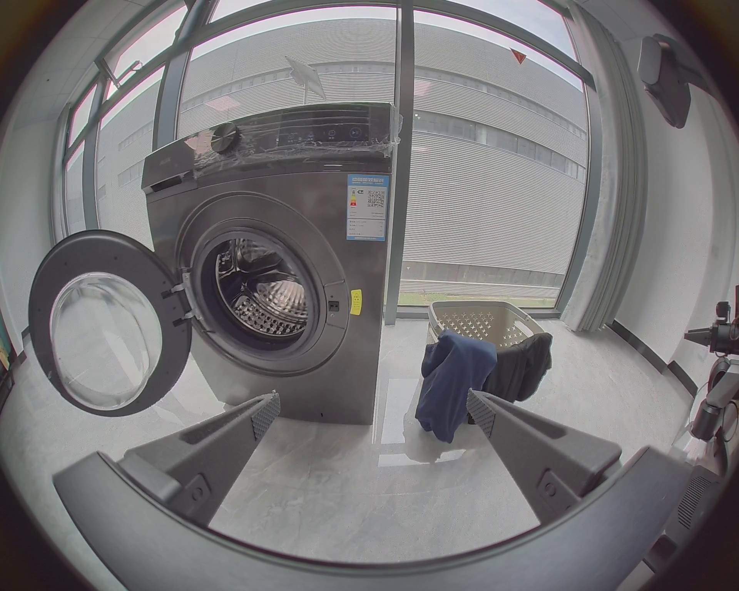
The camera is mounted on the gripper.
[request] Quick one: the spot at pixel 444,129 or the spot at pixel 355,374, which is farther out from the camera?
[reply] the spot at pixel 444,129
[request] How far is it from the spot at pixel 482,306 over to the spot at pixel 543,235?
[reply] 967 millimetres
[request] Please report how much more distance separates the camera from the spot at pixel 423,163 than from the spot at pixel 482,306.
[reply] 216 millimetres
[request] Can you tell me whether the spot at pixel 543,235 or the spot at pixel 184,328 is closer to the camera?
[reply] the spot at pixel 184,328
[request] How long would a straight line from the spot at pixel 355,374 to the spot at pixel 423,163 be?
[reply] 1061 millimetres
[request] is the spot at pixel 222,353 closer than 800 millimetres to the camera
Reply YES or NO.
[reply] YES
